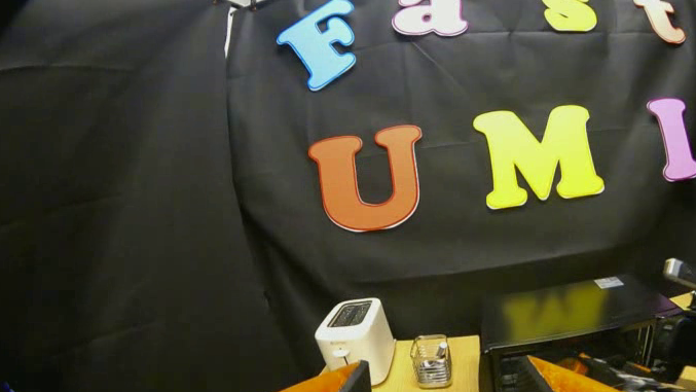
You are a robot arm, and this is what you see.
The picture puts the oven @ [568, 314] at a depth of 375 millimetres.
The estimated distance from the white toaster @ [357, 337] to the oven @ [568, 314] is 369 millimetres.
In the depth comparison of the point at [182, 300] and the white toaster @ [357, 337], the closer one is the white toaster @ [357, 337].
